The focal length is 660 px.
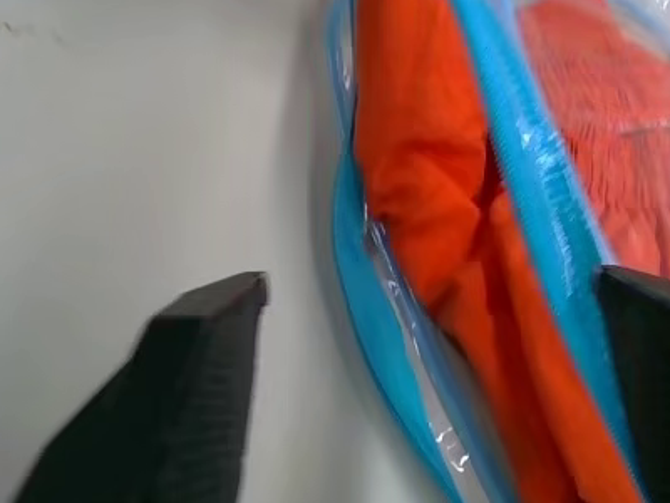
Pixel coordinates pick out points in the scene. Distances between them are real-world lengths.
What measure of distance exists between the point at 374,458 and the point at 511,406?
3.7 centimetres

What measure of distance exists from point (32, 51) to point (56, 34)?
0.010m

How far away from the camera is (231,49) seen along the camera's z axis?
0.235 meters

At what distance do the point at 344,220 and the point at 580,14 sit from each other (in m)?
0.146

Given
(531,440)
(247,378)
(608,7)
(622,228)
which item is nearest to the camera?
(247,378)

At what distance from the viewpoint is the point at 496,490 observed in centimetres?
16.2

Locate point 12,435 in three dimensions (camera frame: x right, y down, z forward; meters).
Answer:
(-0.072, 0.041, 0.157)

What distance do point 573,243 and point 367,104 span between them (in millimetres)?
82

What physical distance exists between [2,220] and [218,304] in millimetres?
126

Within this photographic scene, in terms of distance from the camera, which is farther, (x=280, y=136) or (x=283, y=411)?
(x=280, y=136)

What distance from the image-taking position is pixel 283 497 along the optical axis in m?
0.157

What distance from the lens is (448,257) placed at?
7.07 inches

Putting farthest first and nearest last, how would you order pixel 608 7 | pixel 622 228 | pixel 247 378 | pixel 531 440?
pixel 608 7 → pixel 622 228 → pixel 531 440 → pixel 247 378

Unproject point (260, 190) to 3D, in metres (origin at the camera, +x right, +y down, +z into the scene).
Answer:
(-0.022, -0.018, 0.204)

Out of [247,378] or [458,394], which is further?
[458,394]

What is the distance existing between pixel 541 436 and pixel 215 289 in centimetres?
10.0

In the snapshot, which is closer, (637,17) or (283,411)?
(283,411)

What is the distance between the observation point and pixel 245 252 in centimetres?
19.1

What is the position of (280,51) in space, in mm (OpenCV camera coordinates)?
(-19, -72, 239)

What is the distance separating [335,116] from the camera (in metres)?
0.226

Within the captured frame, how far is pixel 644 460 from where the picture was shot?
8.2cm

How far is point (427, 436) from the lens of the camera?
16.6 cm

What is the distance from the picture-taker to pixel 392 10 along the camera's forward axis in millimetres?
183
